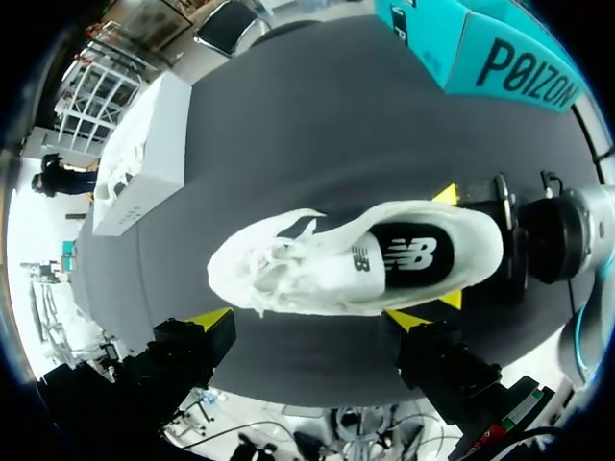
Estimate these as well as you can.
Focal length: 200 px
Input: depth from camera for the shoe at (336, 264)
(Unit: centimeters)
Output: It's about 14.9 centimeters away.
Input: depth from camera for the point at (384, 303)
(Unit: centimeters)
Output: It's about 13.7 centimeters away.
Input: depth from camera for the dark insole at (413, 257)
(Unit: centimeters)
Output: It's about 17.0 centimeters away.
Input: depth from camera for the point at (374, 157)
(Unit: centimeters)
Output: It's about 22.1 centimeters away.
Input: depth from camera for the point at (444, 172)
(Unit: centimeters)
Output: It's about 19.4 centimeters away.
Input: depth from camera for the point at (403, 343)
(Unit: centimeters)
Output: It's about 7.4 centimeters away.
